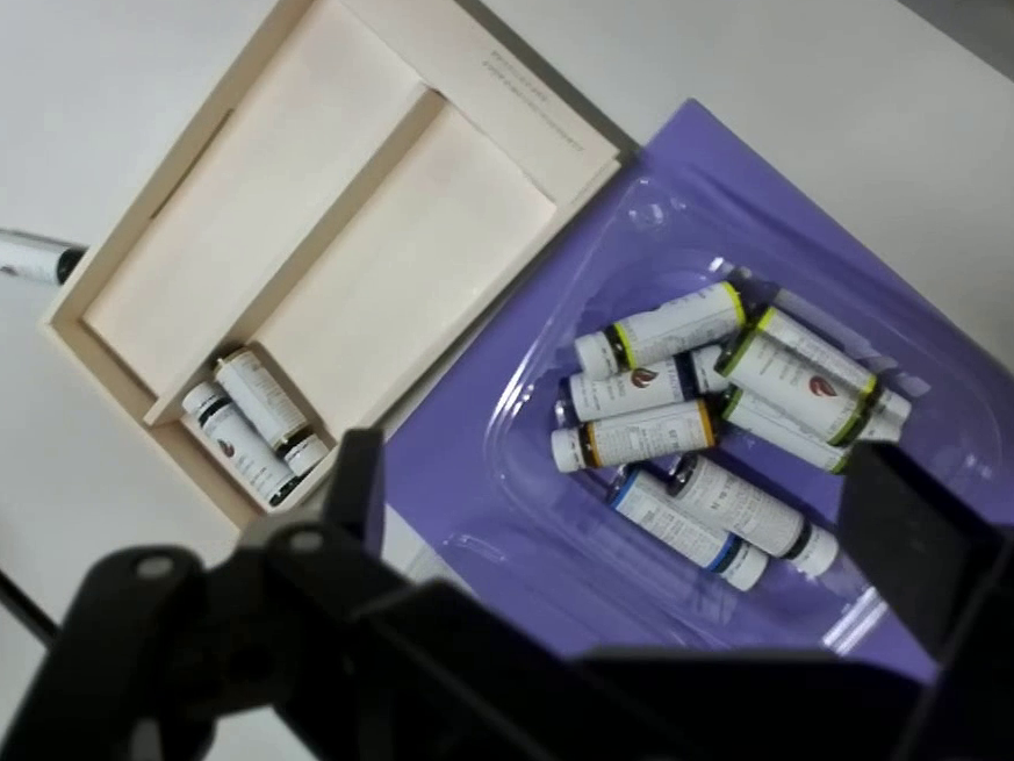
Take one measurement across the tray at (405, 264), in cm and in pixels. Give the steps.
True span ≈ 18.5 cm
Opposite edges: (196, 114), (448, 348)
Apparent span = √((448 − 196)² + (348 − 114)²) = 344 px
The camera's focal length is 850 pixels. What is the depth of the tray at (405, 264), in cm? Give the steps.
Distance = focal length × true span / apparent span = 850 × 18.5 / 344 = 45.7 cm
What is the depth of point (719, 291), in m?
0.386
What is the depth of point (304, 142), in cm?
45.3
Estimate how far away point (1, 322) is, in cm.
52.7
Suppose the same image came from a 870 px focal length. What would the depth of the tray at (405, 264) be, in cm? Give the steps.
Distance = focal length × true span / apparent span = 870 × 18.5 / 344 = 46.8 cm
